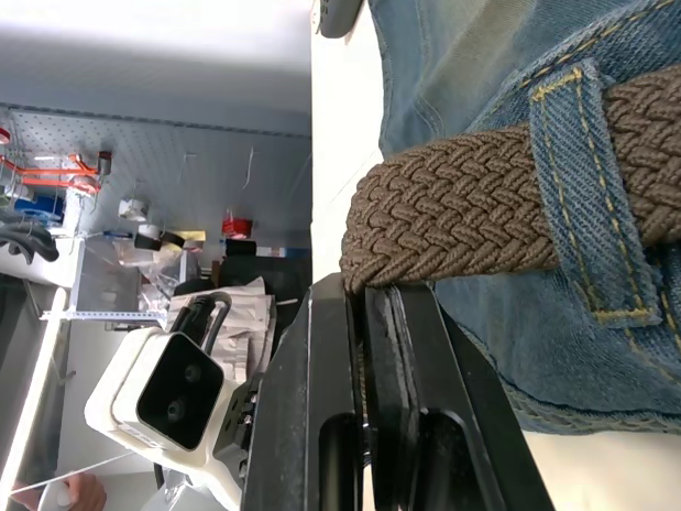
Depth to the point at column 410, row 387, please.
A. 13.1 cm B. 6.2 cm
B.

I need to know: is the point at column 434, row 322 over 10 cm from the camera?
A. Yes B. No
B.

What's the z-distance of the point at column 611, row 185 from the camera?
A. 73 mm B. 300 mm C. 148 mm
A.

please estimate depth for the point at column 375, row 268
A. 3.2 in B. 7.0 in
A.

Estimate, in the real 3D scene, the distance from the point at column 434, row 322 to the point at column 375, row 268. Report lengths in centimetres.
1.6 cm

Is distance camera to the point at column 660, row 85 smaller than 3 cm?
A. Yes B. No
B.

